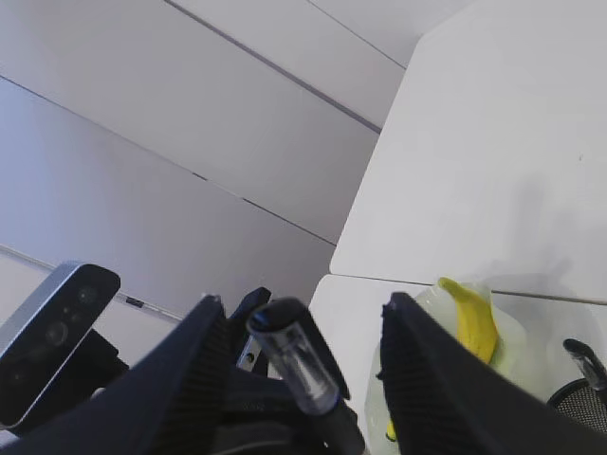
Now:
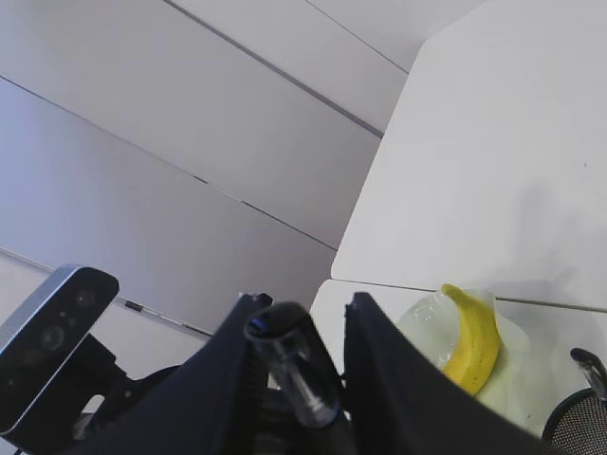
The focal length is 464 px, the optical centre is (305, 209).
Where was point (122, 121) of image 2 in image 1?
[121, 119]
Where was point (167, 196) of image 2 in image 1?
[166, 193]
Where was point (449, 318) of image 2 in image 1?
[446, 311]
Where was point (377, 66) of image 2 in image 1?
[375, 62]
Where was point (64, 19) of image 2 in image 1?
[62, 17]
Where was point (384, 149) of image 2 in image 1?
[382, 146]
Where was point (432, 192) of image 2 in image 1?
[429, 188]
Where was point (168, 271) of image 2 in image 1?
[168, 268]
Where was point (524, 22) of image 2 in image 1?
[520, 18]
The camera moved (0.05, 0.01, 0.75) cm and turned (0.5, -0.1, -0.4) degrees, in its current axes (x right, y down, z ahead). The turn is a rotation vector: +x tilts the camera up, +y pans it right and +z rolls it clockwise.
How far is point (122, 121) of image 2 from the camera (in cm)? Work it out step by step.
In image 1: (121, 119)
Lens distortion: small
With the camera's turn undone = (121, 119) rotated by (-0.5, 0.1, 0.4) degrees = (123, 122)
Parallax in x = 123 - 122 = 1 px, too small to triangulate
Depth ≈ 134.8 cm
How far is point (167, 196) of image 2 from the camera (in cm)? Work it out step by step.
In image 1: (166, 193)
Lens distortion: small
With the camera's turn undone = (166, 193) rotated by (-0.5, 0.1, 0.4) degrees = (167, 196)
Parallax in x = 167 - 167 = 0 px, too small to triangulate
Depth ≈ 139.5 cm
